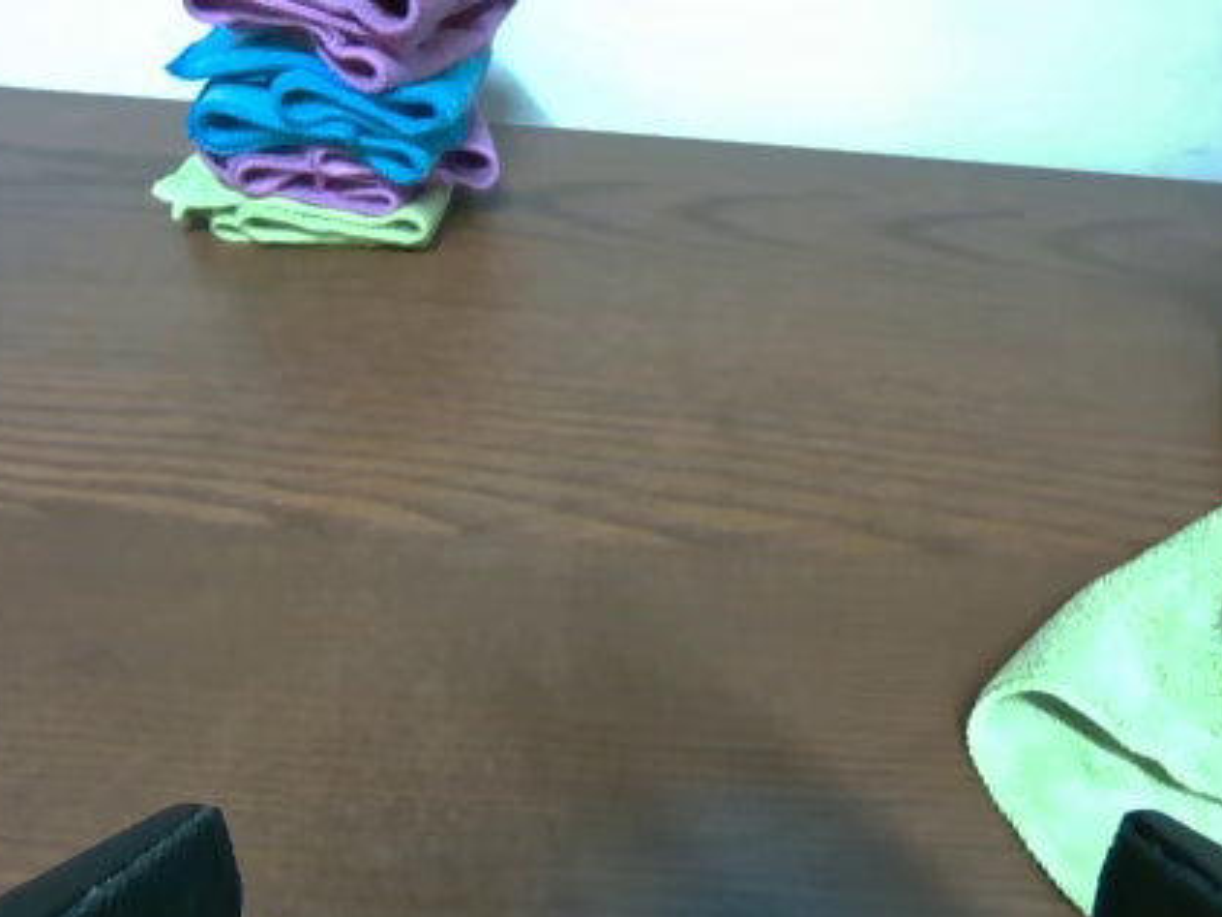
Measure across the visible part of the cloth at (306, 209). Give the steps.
Actual size ≈ 13.9 cm
Edges: (152, 191), (437, 225)
Apparent size = sqrt((437 - 152)^2 + (225 - 191)^2) = 287 px
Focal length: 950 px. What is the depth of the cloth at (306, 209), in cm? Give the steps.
Distance = focal length * actual size / apparent size = 950 * 13.9 / 287 = 46.0 cm
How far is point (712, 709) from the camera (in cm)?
27.6
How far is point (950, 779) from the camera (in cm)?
26.6
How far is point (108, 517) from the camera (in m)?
0.311
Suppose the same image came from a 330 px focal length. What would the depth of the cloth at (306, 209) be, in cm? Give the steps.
Distance = focal length * actual size / apparent size = 330 * 13.9 / 287 = 16.0 cm
